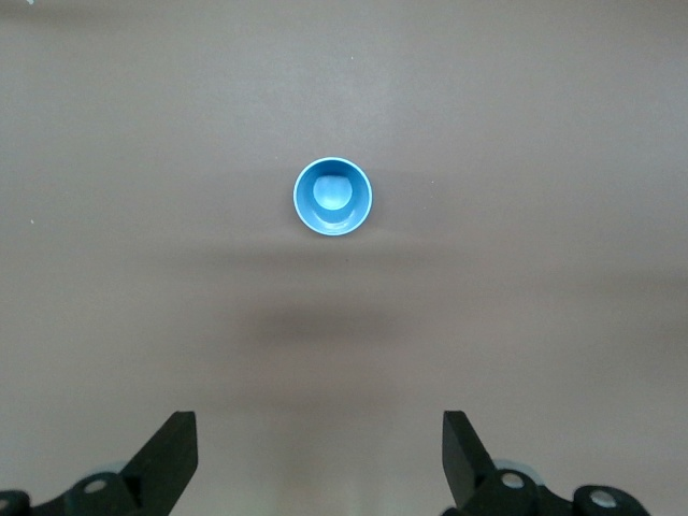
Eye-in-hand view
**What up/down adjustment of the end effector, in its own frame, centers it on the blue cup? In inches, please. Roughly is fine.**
You need 5 inches up.

